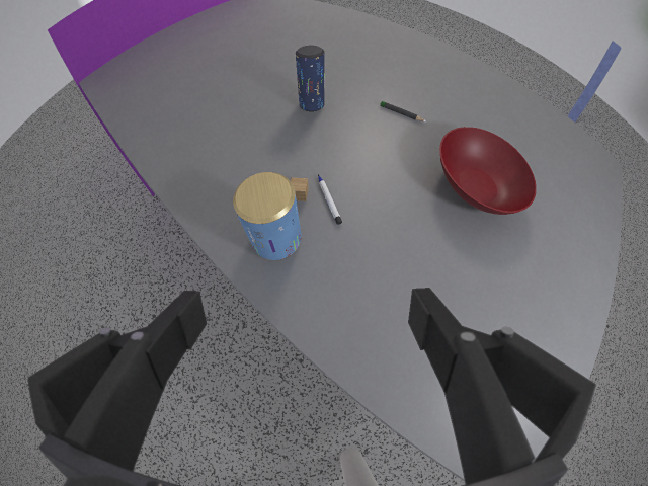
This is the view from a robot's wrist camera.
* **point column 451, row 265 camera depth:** 40.4 centimeters
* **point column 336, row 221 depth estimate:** 42.9 centimeters
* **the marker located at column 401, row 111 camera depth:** 54.7 centimeters
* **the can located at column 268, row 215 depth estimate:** 31.3 centimeters
